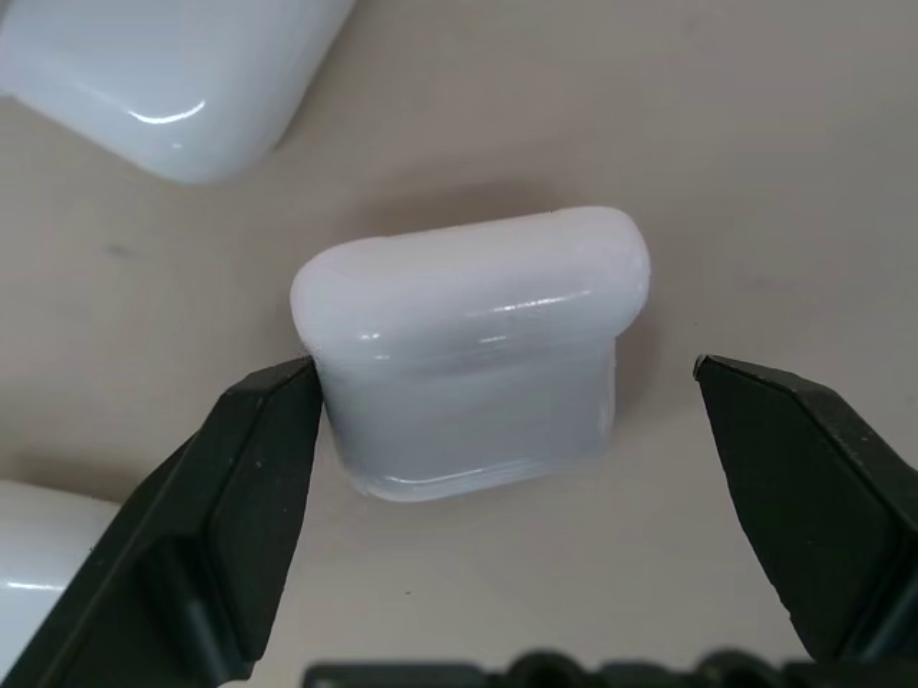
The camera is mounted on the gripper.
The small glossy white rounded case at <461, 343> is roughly 4.5 centimeters across.
